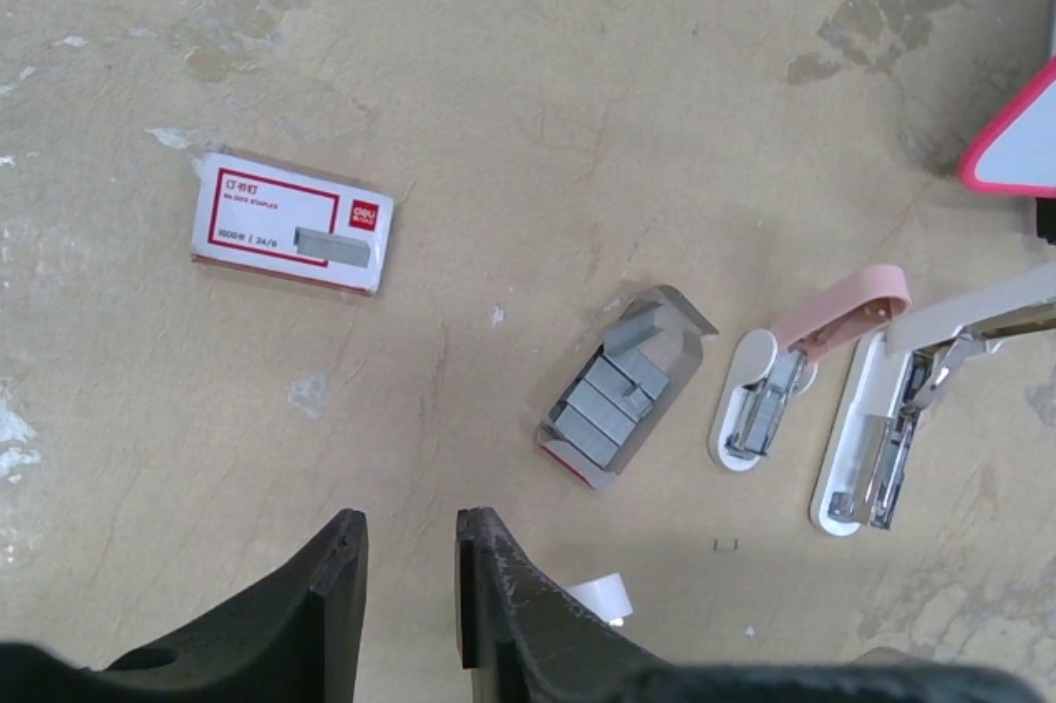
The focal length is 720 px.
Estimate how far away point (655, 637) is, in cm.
34.5
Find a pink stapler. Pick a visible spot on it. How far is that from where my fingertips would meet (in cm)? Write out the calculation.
Where the fingertips would meet: pixel (420, 525), depth ≈ 14.8 cm
Pink stapler: pixel (849, 310), depth ≈ 28.9 cm
Forward = object depth - fingertip depth = 28.9 - 14.8 = 14.1 cm
Right of the fingertips ≈ 16.8 cm
Down from the fingertips ≈ -6.3 cm
Straight-line distance = √(forward² + right² + down²) = √(14.1² + 16.8² + (-6.3)²) = 22.8 cm
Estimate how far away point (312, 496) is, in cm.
28.7
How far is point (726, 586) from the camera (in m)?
0.35
